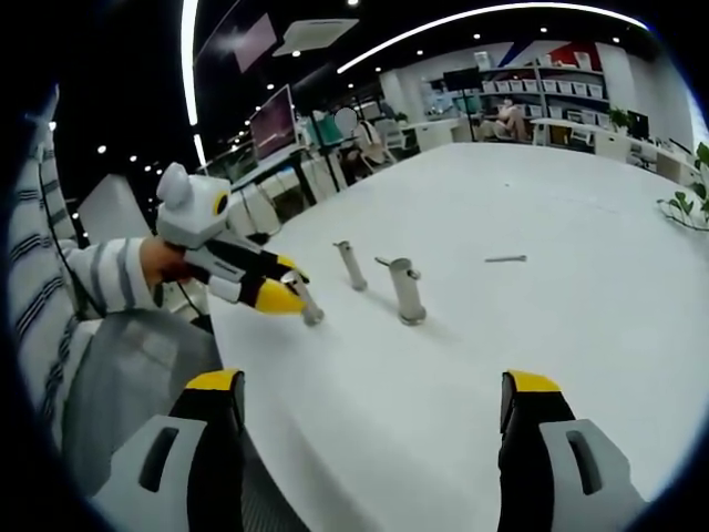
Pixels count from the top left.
(1) If you measured straight from pixel (546, 224) to pixel (263, 346) with a ruler, what would you get (metres)?
Solution: I'd say 0.423 meters.
(2) The loose cotter pin at (505, 258) is how far from the camera (metres)?
Solution: Roughly 0.246 meters.
(3) How far back from the lens is pixel (546, 224) (metres)?
Solution: About 0.269 meters.
(4) Which one's further back, pixel (378, 278) or pixel (260, 401)?
Solution: Pixel (378, 278) sits farther back.
(5) Checking: how far is pixel (316, 418) from the loose cotter pin at (505, 258) (metres)?
Solution: 0.262 meters or so.
